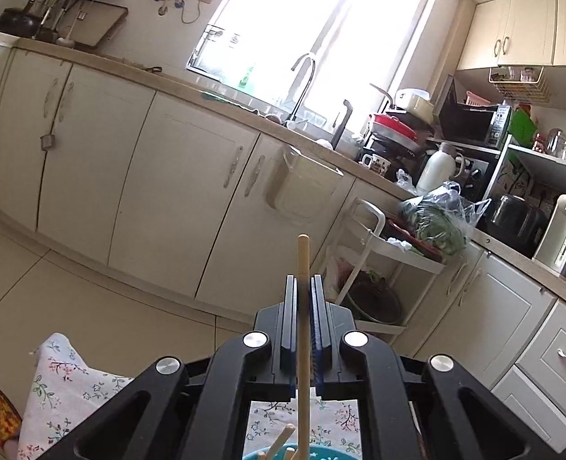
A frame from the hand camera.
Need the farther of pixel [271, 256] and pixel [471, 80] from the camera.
pixel [471, 80]

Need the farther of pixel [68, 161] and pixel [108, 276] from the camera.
pixel [108, 276]

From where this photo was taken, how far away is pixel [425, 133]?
1.28 m

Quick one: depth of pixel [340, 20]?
1.25 m

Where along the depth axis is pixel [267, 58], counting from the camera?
1.26 m

